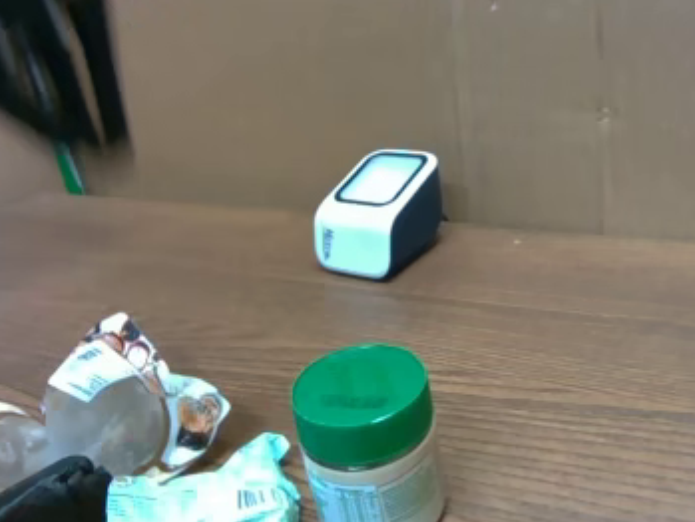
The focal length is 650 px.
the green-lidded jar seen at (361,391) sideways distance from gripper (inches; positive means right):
-1.6
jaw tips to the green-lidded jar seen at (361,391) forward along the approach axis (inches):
7.0
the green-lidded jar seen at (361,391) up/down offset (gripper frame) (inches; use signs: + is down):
4.4
